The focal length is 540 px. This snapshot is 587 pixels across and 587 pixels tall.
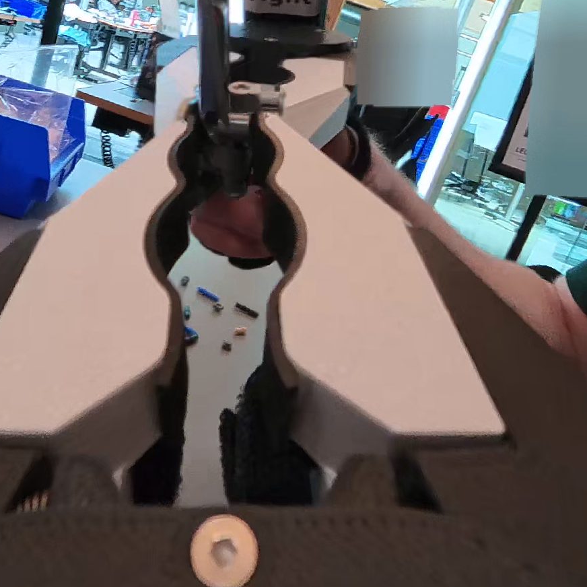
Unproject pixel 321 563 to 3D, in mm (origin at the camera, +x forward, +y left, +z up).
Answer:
(56, -2, -23)

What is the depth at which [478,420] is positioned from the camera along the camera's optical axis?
7.2 centimetres

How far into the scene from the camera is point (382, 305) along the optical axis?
84 mm

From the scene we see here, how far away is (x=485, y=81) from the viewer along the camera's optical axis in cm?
421.5

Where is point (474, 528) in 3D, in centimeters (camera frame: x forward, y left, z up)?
(6.4, -1.7, -2.2)

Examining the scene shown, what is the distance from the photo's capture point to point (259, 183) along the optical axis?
12.8 cm

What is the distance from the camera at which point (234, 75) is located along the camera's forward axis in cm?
20.5

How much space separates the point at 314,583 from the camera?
5.4cm

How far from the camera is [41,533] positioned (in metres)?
0.054

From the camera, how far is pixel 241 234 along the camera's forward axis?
0.253m

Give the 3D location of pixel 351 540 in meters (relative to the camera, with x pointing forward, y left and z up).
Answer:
(0.057, -0.005, -0.021)

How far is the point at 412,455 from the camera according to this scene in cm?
6.9
